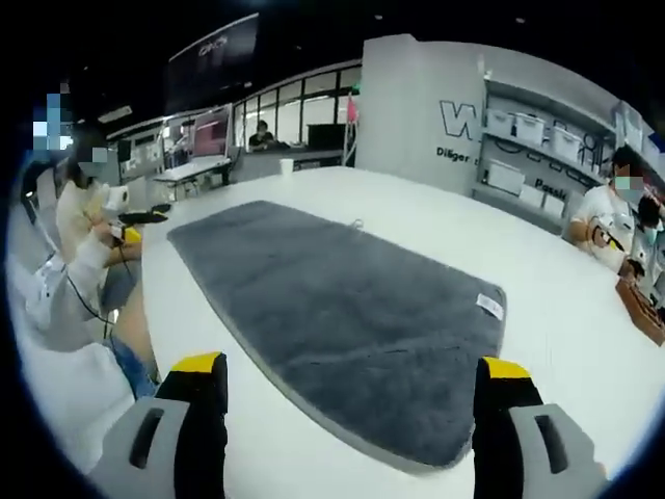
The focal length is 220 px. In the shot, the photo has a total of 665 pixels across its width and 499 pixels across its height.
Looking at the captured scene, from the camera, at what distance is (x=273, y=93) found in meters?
4.289

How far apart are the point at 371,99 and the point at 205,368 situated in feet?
10.692

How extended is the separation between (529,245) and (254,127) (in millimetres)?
6920

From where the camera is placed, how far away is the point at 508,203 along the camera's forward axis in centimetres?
187.1

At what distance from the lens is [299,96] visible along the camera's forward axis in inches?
152.08

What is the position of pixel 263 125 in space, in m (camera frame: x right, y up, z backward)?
(-1.275, 2.094, -2.840)

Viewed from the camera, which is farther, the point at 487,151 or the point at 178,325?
the point at 487,151

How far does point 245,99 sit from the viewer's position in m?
5.056

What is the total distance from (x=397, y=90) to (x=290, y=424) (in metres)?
3.192

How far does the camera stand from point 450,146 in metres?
2.210

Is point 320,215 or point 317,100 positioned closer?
point 320,215

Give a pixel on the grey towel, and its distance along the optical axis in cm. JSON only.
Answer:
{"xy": [343, 321], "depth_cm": 25.7}

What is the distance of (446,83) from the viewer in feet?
6.025

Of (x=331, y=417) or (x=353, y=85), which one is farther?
(x=353, y=85)

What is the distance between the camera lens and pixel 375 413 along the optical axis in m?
0.161

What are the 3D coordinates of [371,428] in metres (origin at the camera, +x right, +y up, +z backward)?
(0.024, -0.148, -0.147)

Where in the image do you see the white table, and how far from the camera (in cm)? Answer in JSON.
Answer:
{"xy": [416, 224], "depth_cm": 56.8}

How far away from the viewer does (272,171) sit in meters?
2.502

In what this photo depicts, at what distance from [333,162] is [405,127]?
1.132m
